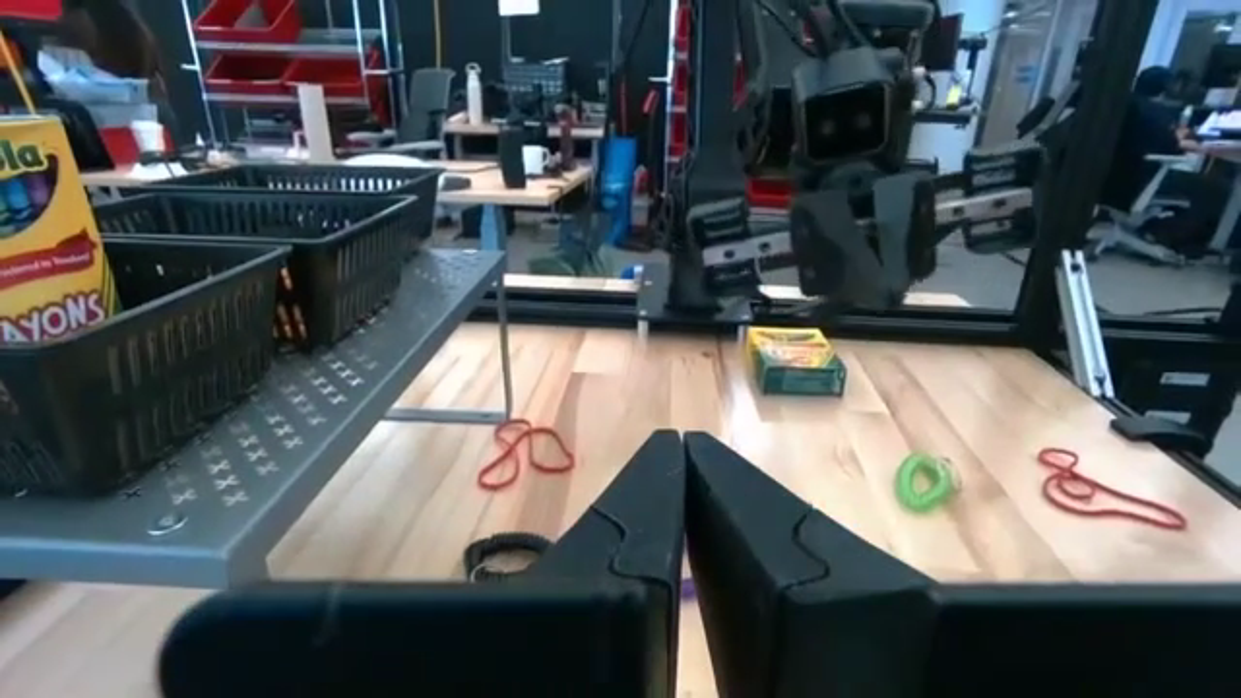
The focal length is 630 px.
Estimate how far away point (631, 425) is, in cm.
50.0
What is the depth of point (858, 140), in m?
0.33
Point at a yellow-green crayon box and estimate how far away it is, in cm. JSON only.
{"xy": [795, 361], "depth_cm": 55.3}
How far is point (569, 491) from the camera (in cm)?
41.9
